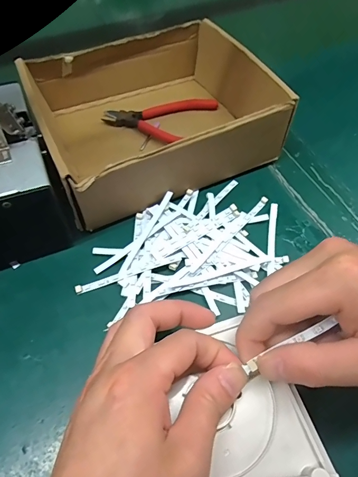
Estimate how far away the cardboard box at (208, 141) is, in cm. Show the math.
Edges: (60, 178), (293, 91)
Real span ≈ 25.0 cm
Span in pixels = sqrt((293 - 60)^2 + (178 - 91)^2) = 249 px
Focal length ≈ 350 px
Distance from the camera = focal length * real span / span in pixels = 350 * 25.0 / 249 = 35.1 cm
